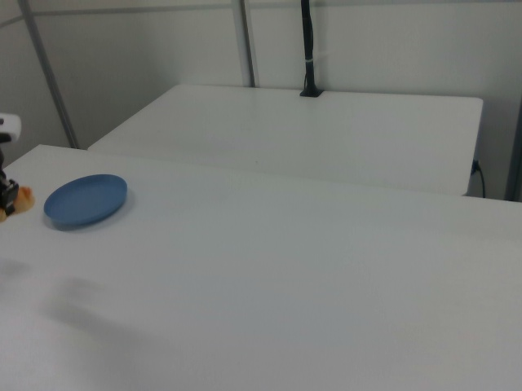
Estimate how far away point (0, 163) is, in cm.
97.2
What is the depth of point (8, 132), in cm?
92.2
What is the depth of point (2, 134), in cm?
92.0
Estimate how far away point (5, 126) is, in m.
0.93
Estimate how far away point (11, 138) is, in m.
0.93
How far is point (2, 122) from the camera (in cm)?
93.5
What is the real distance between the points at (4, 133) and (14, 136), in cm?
1.7
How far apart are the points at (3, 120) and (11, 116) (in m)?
0.02
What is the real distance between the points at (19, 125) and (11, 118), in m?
0.02
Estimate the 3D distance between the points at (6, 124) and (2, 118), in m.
0.02
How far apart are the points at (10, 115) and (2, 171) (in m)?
0.11
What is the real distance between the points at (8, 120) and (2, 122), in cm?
1.3
